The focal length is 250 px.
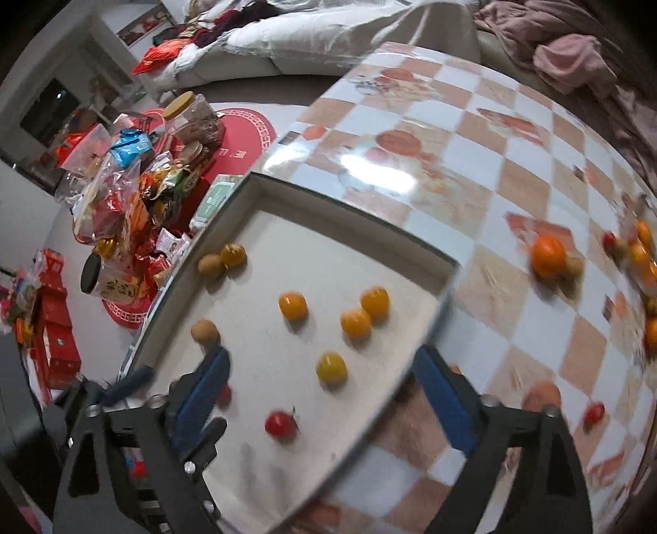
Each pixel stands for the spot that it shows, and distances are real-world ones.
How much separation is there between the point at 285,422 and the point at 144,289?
563 mm

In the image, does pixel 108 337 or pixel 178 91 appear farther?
pixel 178 91

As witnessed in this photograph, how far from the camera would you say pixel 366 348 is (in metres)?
0.19

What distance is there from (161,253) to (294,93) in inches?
48.74

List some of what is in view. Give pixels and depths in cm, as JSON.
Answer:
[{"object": "shiny checkered tablecloth", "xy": [472, 164], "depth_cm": 21.3}]

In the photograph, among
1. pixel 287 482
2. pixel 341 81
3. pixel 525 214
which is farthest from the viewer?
pixel 341 81

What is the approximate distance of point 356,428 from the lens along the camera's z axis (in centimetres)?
17.0

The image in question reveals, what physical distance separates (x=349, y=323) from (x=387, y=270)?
0.188ft

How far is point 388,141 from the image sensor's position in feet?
0.80

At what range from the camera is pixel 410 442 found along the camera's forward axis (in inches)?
6.33

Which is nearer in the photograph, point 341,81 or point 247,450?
point 247,450

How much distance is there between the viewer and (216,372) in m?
0.10

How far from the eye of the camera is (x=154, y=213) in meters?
0.51

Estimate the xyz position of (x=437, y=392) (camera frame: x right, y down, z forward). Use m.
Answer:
(0.048, 0.046, 0.090)

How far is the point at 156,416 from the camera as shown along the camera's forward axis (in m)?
0.07

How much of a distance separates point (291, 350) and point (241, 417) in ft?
0.26

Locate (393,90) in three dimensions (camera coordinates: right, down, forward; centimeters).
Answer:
(10.0, -26.8, 27.2)

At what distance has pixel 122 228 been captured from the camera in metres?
0.49
